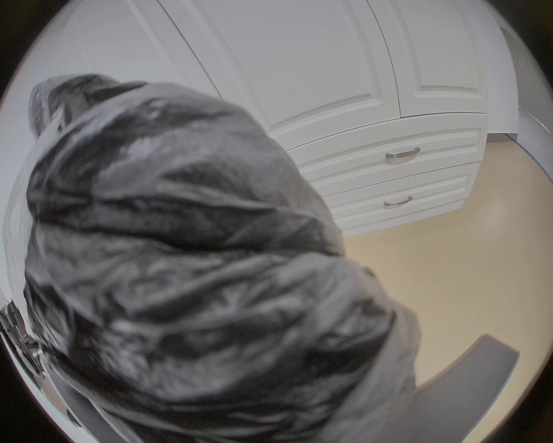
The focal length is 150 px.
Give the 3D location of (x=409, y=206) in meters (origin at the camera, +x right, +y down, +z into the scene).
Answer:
(0.494, -0.058, 0.441)

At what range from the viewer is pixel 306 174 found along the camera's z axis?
0.416 m

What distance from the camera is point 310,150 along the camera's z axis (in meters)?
0.362

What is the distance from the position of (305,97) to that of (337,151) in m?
0.156

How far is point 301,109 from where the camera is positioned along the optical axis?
0.292 meters

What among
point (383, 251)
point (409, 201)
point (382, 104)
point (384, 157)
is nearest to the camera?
point (382, 104)

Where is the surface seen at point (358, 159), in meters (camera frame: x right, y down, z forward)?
(0.223, -0.169, 0.360)

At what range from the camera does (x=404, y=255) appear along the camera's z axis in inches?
17.90

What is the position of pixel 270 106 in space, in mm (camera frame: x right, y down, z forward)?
(-14, -267, 294)

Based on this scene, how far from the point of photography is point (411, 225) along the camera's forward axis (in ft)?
1.652

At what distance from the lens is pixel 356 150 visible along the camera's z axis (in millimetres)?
343

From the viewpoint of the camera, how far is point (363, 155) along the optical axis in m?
0.349

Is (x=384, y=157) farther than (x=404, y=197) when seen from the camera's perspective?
No

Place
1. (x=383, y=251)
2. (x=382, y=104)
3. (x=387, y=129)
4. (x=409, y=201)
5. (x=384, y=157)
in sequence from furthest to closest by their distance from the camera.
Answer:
(x=383, y=251) > (x=409, y=201) > (x=384, y=157) > (x=387, y=129) > (x=382, y=104)

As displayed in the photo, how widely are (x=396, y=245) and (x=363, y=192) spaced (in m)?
0.279

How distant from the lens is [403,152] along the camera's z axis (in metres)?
0.314

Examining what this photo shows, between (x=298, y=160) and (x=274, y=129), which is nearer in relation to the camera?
(x=274, y=129)

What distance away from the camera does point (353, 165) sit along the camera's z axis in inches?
14.77

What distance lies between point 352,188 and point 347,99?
0.833 feet

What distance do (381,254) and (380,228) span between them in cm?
11.7

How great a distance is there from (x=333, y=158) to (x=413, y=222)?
1.586ft

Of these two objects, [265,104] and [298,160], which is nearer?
[265,104]
